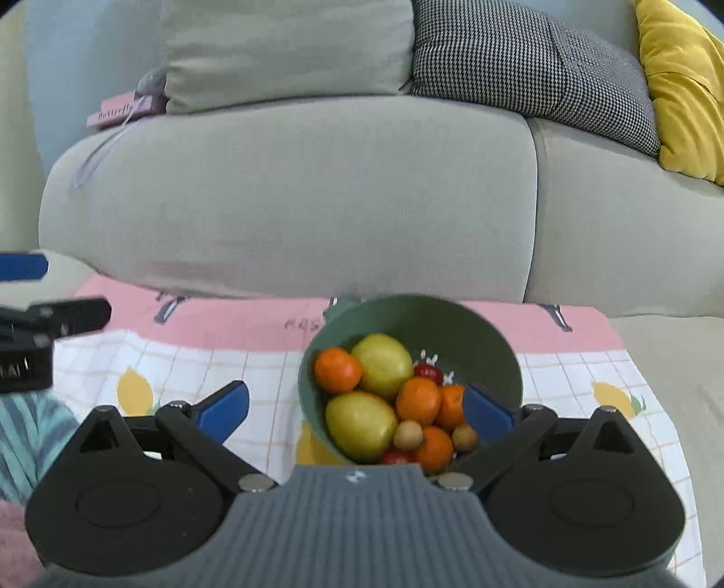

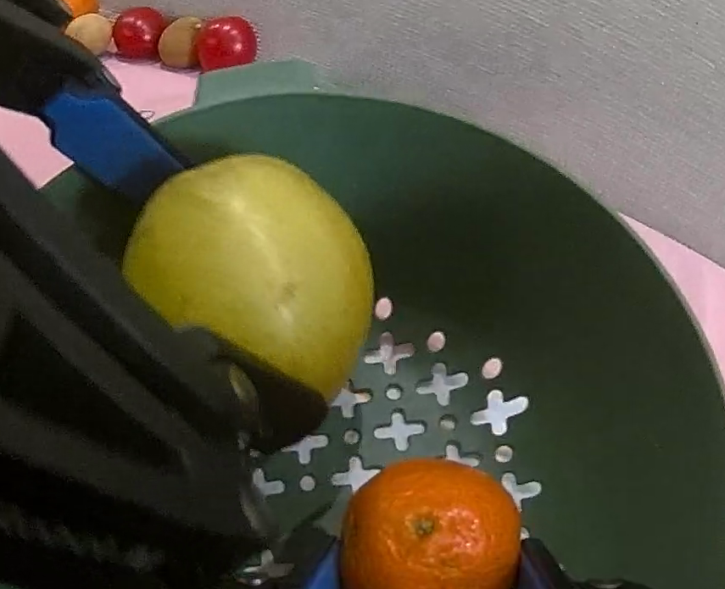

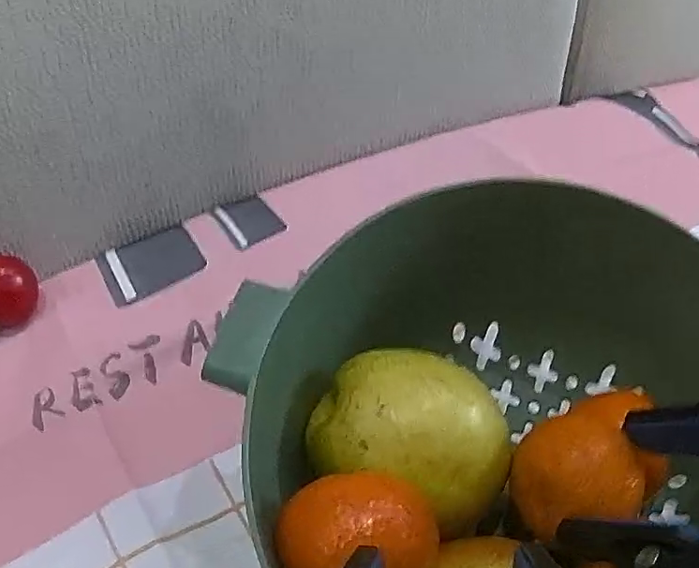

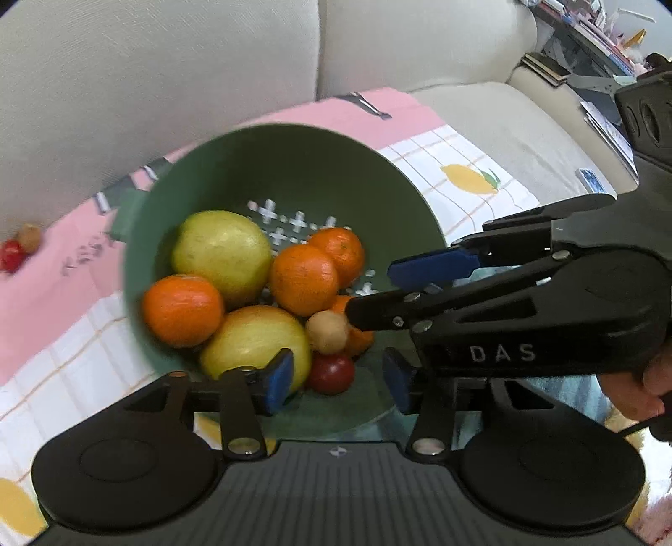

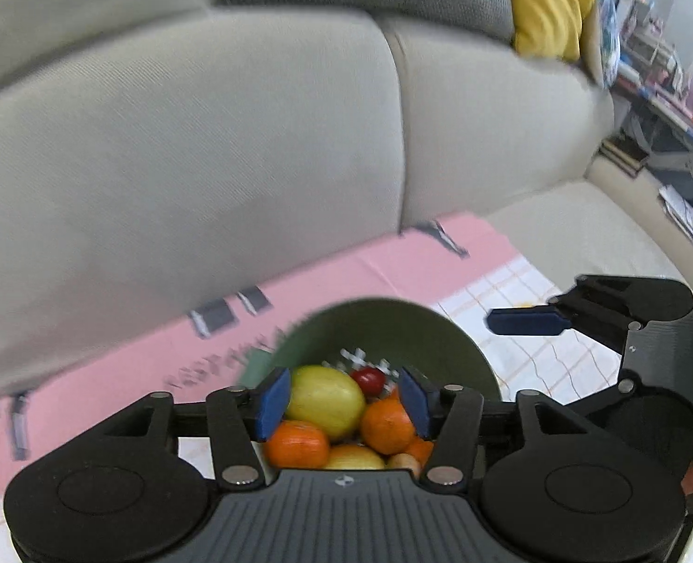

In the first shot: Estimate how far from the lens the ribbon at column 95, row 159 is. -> 14.7 inches
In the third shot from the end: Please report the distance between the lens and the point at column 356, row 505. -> 6.6 inches
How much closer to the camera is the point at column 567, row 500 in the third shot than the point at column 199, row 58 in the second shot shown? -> 4.2 inches
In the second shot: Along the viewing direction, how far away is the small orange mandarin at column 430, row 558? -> 4.8 inches
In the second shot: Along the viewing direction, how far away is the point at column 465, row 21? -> 10.1 inches
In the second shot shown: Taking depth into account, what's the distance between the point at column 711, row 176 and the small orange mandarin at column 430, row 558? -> 8.3 inches
